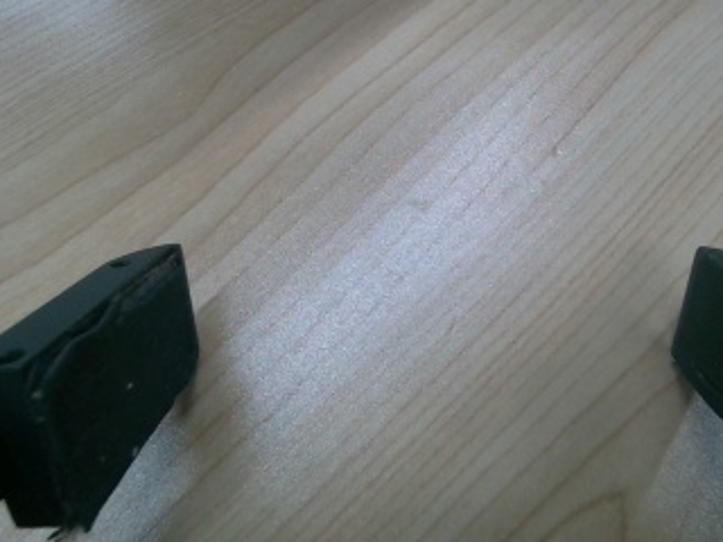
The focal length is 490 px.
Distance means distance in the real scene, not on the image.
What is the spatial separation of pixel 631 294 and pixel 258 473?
83mm

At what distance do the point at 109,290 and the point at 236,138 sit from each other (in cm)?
6.0

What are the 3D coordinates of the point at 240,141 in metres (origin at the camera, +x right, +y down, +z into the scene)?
(-0.029, -0.031, 0.120)

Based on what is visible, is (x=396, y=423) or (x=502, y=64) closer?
(x=396, y=423)

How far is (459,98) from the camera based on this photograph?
122 mm

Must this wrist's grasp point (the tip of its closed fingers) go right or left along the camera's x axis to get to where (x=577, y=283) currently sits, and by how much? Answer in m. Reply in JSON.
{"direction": "right", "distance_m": 0.026}

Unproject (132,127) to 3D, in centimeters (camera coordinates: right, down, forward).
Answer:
(-5.5, -3.5, 12.3)

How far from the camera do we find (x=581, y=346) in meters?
0.10

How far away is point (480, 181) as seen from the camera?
0.368ft

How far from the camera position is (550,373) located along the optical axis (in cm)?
9.4

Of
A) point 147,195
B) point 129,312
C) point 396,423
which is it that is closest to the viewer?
point 129,312

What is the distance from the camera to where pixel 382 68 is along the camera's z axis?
0.13 meters

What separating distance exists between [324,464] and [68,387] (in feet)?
0.15

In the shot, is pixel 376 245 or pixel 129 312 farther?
pixel 376 245

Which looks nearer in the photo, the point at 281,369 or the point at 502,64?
the point at 281,369

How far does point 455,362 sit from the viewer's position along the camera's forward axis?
96mm

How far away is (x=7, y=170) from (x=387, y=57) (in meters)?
0.09

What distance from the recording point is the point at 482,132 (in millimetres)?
117

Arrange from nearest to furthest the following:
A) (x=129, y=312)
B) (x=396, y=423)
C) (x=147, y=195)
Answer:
1. (x=129, y=312)
2. (x=396, y=423)
3. (x=147, y=195)

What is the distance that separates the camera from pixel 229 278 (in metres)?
0.11

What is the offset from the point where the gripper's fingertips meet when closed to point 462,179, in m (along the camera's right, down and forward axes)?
(0.004, -0.023, 0.002)

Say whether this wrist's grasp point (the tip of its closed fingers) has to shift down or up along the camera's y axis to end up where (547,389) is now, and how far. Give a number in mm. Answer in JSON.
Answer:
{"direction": "down", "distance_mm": 21}

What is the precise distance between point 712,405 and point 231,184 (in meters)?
0.10

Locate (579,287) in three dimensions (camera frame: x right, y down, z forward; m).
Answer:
(0.047, 0.004, 0.101)

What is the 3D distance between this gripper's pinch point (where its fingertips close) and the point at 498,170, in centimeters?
2.9

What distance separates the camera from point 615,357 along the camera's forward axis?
0.310ft

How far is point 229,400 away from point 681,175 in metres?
0.11
